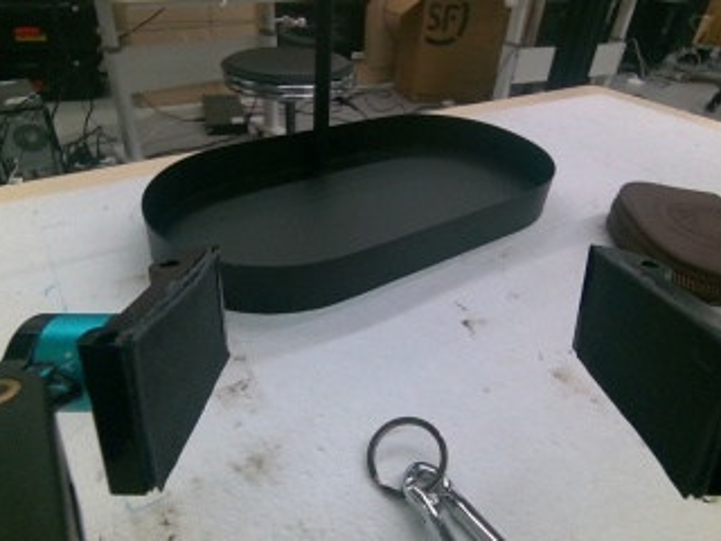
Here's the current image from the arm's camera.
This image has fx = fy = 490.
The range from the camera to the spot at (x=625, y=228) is 0.312 m.
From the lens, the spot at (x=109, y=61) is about 1.487 m away.
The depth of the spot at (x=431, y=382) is 0.222 m.
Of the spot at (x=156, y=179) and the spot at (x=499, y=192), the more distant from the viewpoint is the spot at (x=499, y=192).
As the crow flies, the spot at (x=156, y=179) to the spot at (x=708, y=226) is 0.342 m.
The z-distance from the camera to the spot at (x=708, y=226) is 0.303 m.
